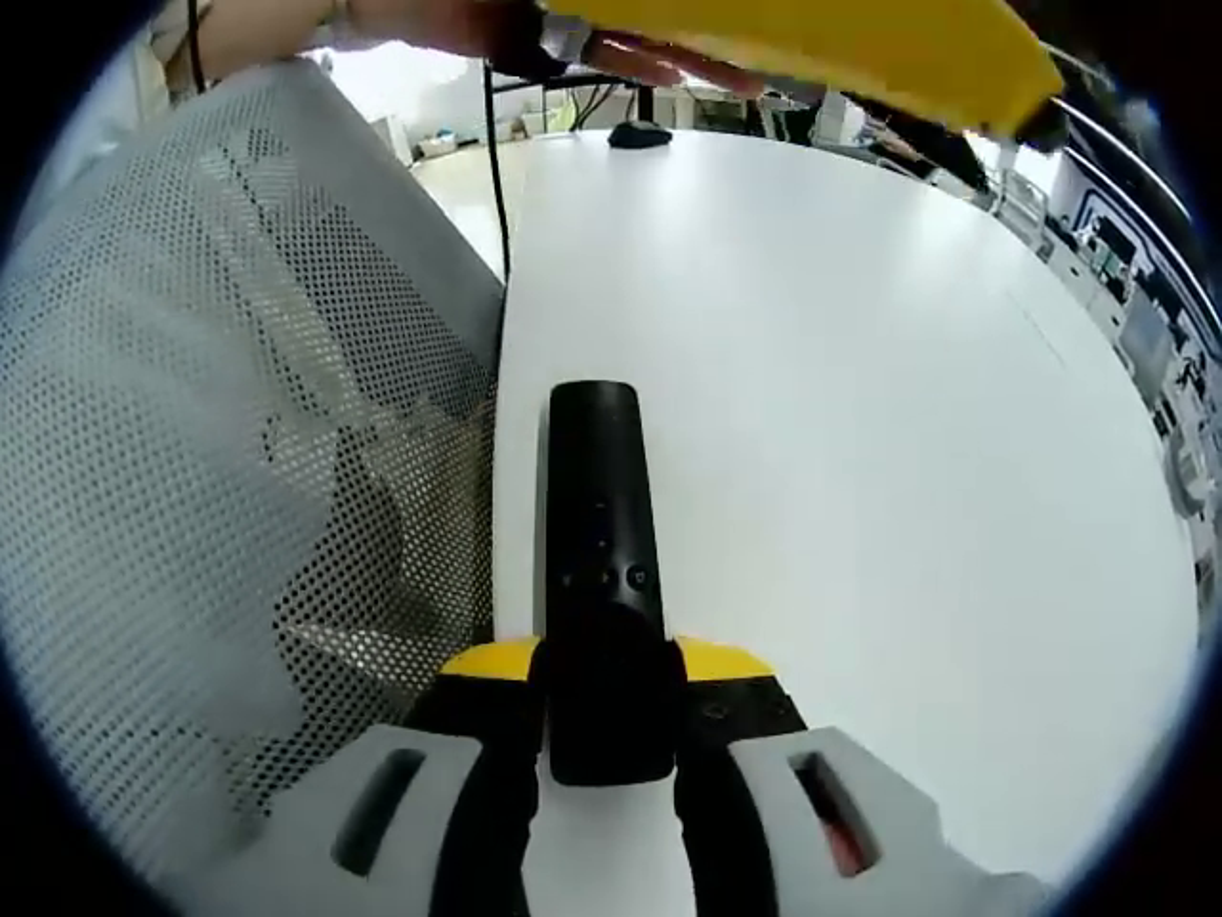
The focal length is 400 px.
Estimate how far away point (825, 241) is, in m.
0.28
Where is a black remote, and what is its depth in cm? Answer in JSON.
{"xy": [613, 667], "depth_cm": 10.9}
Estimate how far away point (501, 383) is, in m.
0.20
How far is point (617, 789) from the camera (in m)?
0.10
